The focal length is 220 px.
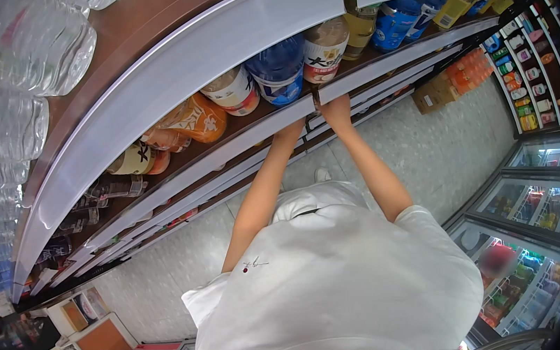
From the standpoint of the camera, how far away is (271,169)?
441 mm

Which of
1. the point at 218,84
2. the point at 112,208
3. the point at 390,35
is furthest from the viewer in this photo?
the point at 112,208

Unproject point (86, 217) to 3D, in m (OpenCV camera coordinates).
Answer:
(-0.425, 0.099, 0.326)

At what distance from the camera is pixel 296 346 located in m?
0.165

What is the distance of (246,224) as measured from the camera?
403 mm

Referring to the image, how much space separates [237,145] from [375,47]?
1.051 feet

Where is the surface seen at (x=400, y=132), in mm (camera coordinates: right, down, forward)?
(835, -281, 1293)

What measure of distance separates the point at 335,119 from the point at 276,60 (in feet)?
0.829

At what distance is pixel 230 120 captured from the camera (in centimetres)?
35.1

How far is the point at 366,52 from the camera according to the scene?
0.321 metres

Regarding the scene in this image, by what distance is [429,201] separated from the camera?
1290mm

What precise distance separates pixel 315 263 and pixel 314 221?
11.9 cm

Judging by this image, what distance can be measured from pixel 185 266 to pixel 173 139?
1.491 meters

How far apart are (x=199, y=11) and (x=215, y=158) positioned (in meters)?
0.328

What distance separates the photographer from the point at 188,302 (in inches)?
10.02

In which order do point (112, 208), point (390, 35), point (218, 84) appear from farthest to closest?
point (112, 208) → point (390, 35) → point (218, 84)

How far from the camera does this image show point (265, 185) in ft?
1.416

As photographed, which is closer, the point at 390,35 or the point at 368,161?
the point at 390,35

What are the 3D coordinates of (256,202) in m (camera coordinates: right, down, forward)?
(-0.047, 0.054, 0.422)

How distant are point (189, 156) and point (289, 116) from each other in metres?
0.196

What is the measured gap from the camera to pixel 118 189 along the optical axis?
0.284 meters

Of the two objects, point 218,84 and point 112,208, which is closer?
point 218,84
